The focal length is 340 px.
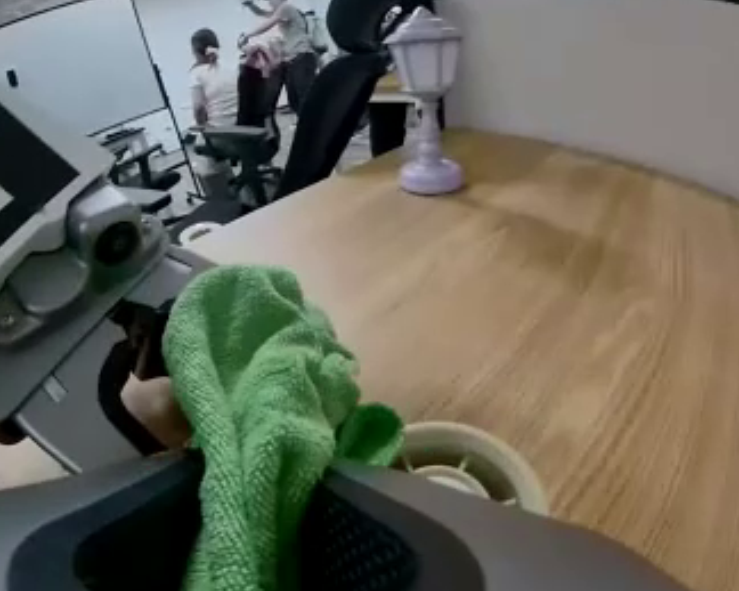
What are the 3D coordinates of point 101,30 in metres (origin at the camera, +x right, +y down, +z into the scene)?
(-1.542, -1.719, 1.380)

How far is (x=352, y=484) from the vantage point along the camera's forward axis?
8.1cm

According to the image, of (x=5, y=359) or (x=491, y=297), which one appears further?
(x=491, y=297)

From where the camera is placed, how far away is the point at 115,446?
0.292ft

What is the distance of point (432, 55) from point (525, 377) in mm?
299

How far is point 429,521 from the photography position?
7.9 centimetres

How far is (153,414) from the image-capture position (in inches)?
7.09

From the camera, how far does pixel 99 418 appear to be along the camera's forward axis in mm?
89

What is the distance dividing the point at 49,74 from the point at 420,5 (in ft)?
7.335

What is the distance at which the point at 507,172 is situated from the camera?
445 millimetres

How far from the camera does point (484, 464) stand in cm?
14.5

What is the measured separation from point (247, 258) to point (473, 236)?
213mm

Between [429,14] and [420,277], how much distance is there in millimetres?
264

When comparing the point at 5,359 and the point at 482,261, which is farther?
the point at 482,261

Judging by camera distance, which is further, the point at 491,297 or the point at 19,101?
the point at 491,297

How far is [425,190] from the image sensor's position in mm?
405

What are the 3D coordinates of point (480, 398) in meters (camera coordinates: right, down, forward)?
(0.062, 0.055, 0.191)

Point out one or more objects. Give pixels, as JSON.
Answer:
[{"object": "cloth", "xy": [249, 402]}]
